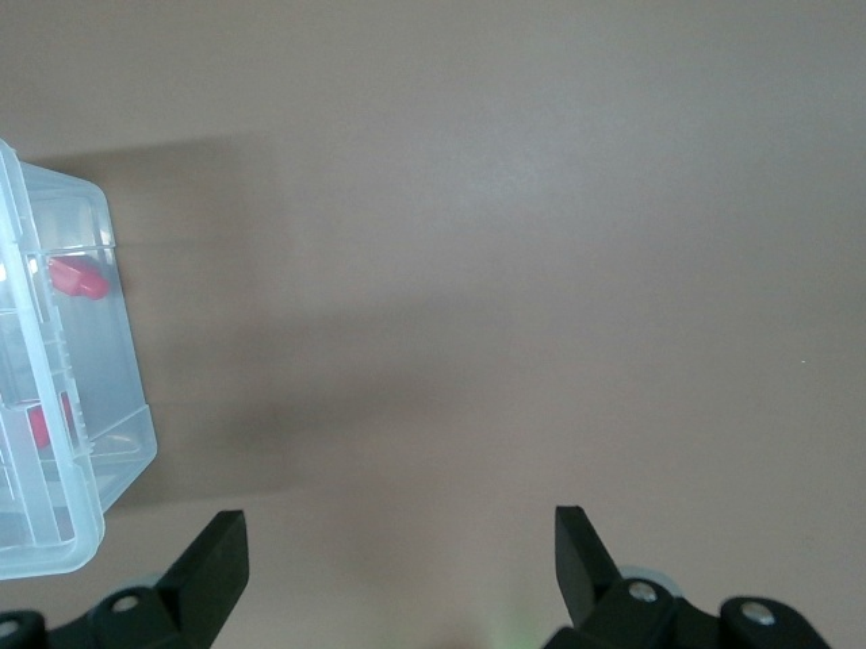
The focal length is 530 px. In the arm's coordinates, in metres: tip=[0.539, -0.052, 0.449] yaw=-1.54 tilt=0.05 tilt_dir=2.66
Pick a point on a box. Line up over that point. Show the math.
Box: pixel (73, 463)
Going straight down, the gripper lands at: (433, 314)
Gap right in the picture ≈ -0.307 m
Gap up in the picture ≈ -0.099 m
Picture right, in the arm's axes = (cos(yaw), sin(yaw)) = (cos(-1.54), sin(-1.54)) = (0.031, -1.000)
Picture up, in the arm's axes = (-sin(yaw), cos(yaw)) = (1.000, 0.031)
Move = gap right × picture right + gap up × picture up = -0.307 × (0.031, -1.000) + (-0.099) × (1.000, 0.031) = (-0.109, 0.304) m
New position = tip + move = (0.539, -0.052) + (-0.109, 0.304) = (0.430, 0.252) m
Distance to move = √((-0.109)² + 0.304²) = 0.323 m
Already lined up (within 0.02 m)? 0.323 ≥ 0.02, so no
